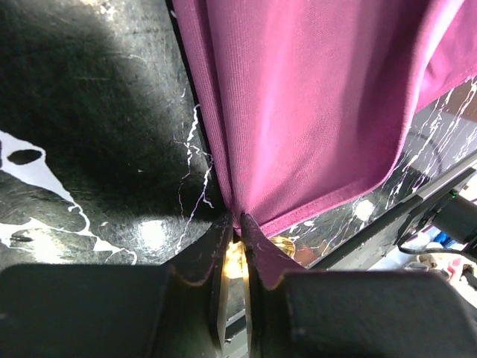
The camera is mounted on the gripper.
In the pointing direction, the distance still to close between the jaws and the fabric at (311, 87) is 37 mm.
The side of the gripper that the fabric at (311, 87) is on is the right.
